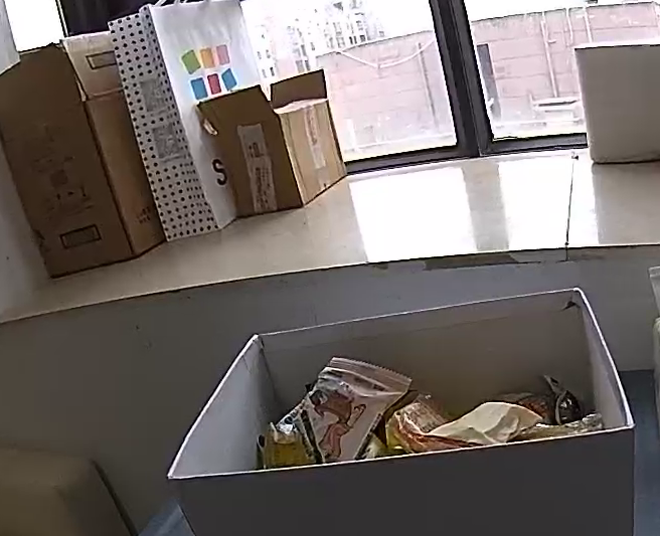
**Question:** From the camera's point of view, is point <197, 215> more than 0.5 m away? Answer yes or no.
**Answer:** yes

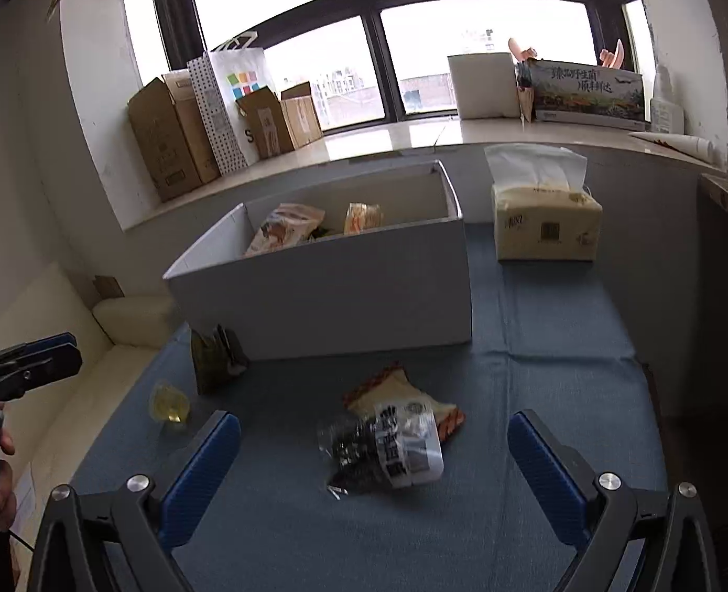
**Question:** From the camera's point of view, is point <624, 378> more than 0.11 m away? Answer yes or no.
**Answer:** yes

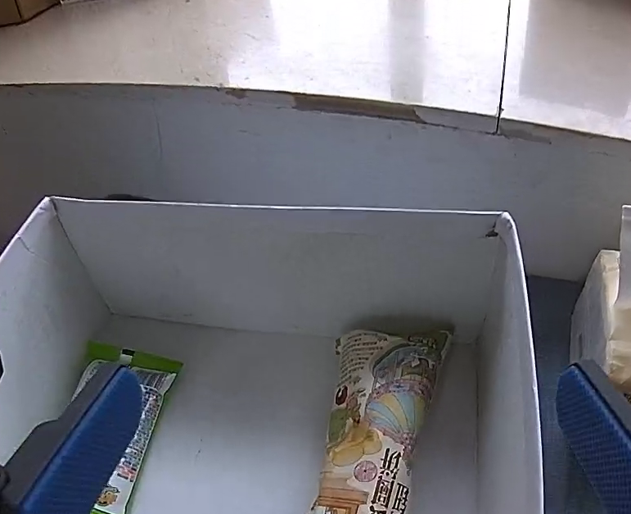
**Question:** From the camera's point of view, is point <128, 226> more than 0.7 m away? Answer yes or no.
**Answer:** no

